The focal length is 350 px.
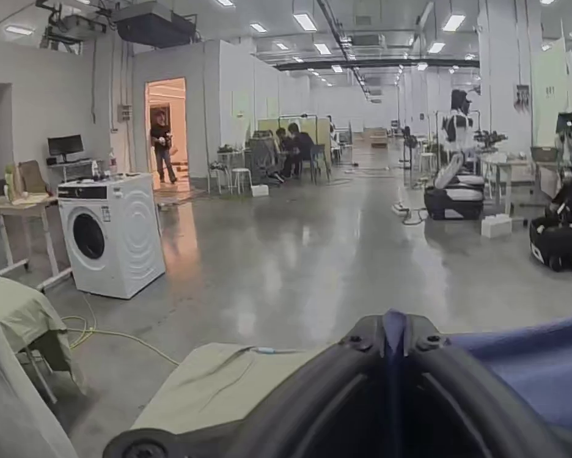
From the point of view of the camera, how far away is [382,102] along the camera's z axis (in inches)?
287.74

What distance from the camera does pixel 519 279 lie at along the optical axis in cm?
215.7

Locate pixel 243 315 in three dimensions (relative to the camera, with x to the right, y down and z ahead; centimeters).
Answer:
(-29.9, 57.1, 231.8)

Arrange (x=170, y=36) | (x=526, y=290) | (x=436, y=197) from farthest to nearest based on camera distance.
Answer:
(x=170, y=36) → (x=436, y=197) → (x=526, y=290)

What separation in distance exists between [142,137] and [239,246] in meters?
5.264

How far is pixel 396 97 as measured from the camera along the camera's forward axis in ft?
23.627

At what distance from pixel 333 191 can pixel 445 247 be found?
10.963 feet

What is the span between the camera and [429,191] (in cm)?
392.2

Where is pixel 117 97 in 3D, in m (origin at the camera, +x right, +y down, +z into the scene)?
(-3.944, -2.656, 7.011)

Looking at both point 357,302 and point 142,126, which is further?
point 142,126

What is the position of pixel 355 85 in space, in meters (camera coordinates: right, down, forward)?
(1.501, -3.312, 7.441)

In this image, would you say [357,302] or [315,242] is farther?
[315,242]

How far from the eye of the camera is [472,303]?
6.642ft

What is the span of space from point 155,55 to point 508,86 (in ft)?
24.317

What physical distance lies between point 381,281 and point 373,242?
0.955 m

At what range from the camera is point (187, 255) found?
138.62 inches

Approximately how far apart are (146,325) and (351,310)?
1.348m

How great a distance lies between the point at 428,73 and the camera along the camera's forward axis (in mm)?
6545

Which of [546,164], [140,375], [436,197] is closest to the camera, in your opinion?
[140,375]

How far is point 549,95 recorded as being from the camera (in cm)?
307.2

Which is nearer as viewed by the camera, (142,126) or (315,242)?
(315,242)

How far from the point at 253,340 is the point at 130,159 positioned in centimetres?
697.8

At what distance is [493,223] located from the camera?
3031 mm
